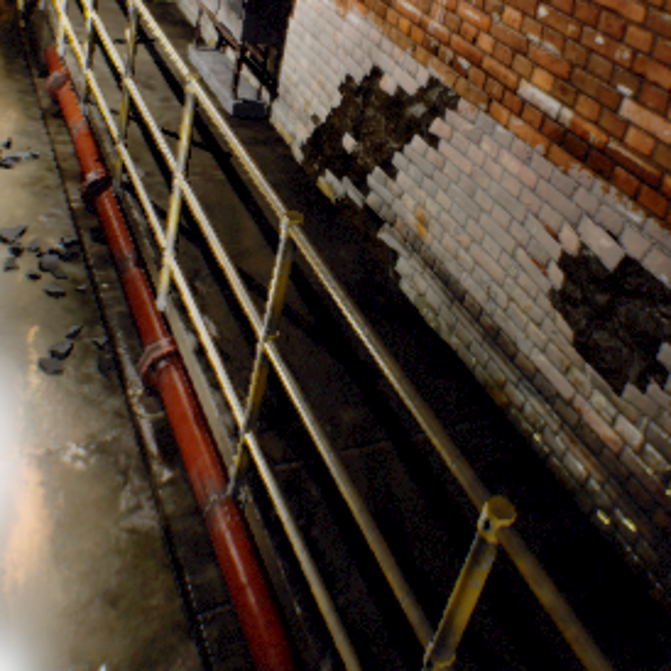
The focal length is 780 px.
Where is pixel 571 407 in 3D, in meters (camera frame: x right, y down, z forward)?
(1.06, 0.29, 3.63)

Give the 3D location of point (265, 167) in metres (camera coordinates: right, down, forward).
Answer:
(-0.51, -1.25, 5.65)

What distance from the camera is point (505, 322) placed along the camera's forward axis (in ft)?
13.0

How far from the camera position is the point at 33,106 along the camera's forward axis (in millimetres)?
7827

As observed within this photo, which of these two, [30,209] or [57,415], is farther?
[30,209]

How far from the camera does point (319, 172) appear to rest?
18.2 ft

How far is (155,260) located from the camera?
449 cm

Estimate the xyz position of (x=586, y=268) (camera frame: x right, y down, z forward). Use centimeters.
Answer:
(107, -30, 332)

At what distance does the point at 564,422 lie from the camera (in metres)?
3.69

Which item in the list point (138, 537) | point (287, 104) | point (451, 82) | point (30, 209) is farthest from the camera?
point (30, 209)

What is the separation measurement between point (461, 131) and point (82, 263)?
3.29 m

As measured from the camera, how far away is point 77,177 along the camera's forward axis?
667cm

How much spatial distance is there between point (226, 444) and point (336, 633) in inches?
43.7

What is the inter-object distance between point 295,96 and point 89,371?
2.45 m

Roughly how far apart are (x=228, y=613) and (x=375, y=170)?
252cm

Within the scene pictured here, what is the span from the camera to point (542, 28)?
330cm

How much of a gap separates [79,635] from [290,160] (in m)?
3.33

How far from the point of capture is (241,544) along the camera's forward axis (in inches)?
149

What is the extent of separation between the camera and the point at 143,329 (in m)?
4.86

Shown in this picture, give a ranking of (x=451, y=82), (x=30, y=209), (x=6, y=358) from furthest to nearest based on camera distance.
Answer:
(x=30, y=209) > (x=6, y=358) > (x=451, y=82)

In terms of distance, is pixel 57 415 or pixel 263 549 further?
pixel 57 415

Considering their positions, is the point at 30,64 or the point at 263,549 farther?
the point at 30,64

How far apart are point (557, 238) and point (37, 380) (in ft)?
10.7
